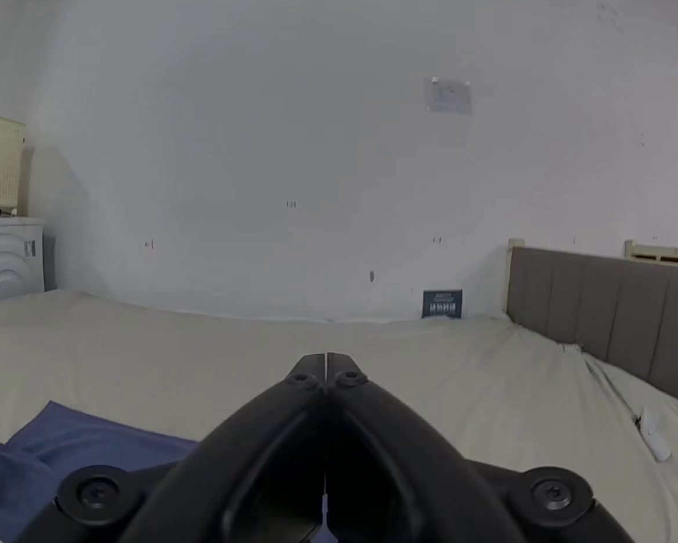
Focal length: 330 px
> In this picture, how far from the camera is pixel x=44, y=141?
123.8 centimeters
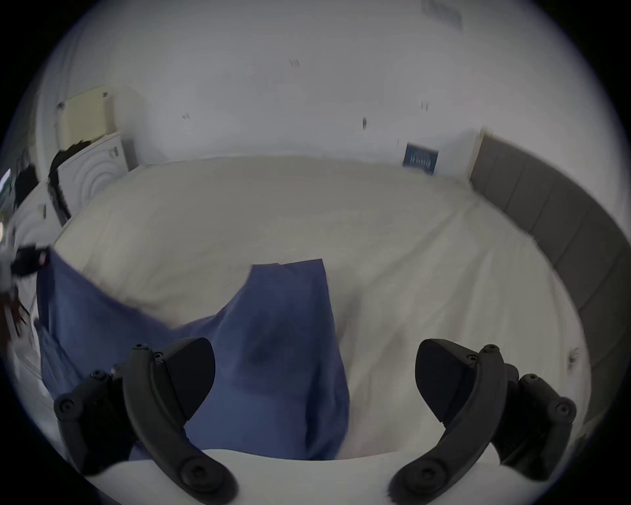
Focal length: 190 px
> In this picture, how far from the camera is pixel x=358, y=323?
19.5 centimeters
